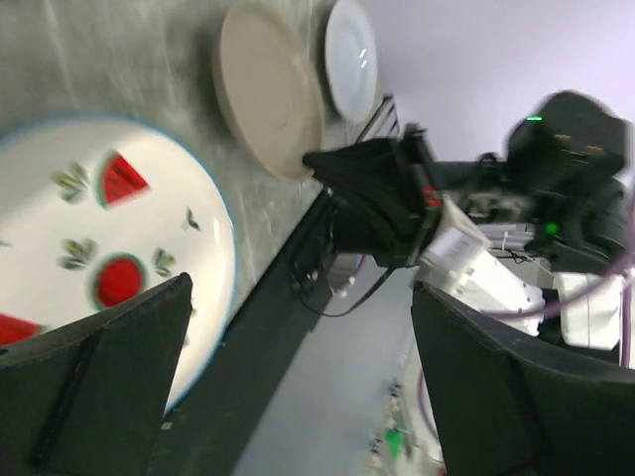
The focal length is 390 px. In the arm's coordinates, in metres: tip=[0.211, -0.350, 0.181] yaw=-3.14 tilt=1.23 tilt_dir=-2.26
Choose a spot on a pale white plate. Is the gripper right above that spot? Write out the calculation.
Pale white plate: at (111, 210)
Spot straight below the gripper: (74, 259)
Offset right in the image: about 0.023 m
Offset up in the image: about 0.029 m
Image right, in the arm's axes = (cos(yaw), sin(yaw)) = (cos(-3.14), sin(-3.14)) = (-1.000, -0.002)
Image up, in the arm's axes = (-sin(yaw), cos(yaw)) = (0.002, -1.000)
Move = offset right * image right + offset up * image up = 0.023 * (-1.000, -0.002) + 0.029 * (0.002, -1.000) = (-0.023, -0.029) m
New position = tip + move = (0.211, -0.350) + (-0.023, -0.029) = (0.188, -0.379) m
Distance to move = sqrt((-0.023)^2 + (-0.029)^2) = 0.037 m
Lined up (within 0.02 m)? 0.037 >= 0.02, so no
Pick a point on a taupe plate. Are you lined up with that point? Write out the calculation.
Taupe plate: at (265, 78)
Spot straight below the gripper: (74, 259)
Offset right in the image: about 0.137 m
Offset up in the image: about 0.140 m
Image right, in the arm's axes = (cos(yaw), sin(yaw)) = (cos(-3.14), sin(-3.14)) = (-1.000, -0.002)
Image up, in the arm's axes = (-sin(yaw), cos(yaw)) = (0.002, -1.000)
Move = offset right * image right + offset up * image up = 0.137 * (-1.000, -0.002) + 0.140 * (0.002, -1.000) = (-0.137, -0.140) m
New position = tip + move = (0.211, -0.350) + (-0.137, -0.140) = (0.074, -0.490) m
Distance to move = sqrt((-0.137)^2 + (-0.140)^2) = 0.196 m
Lined up (within 0.02 m)? 0.196 >= 0.02, so no
